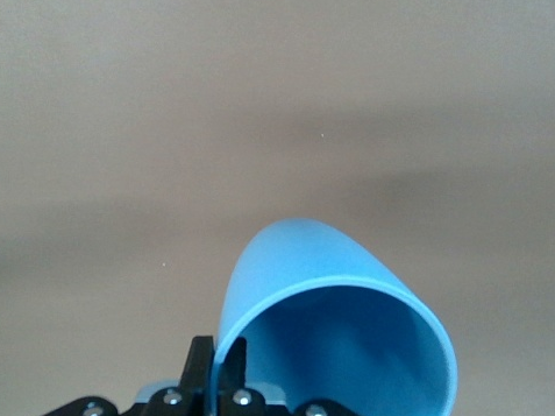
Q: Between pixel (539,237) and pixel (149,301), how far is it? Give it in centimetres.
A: Close to 41.4 centimetres.
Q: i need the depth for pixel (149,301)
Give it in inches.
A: I'd say 18.2 inches.
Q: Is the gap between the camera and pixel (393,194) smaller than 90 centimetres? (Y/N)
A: Y
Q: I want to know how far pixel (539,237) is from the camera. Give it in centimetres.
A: About 48.8 centimetres.
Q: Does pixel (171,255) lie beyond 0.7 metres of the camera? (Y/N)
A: N
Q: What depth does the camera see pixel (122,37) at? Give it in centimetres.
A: Around 37.1 centimetres.
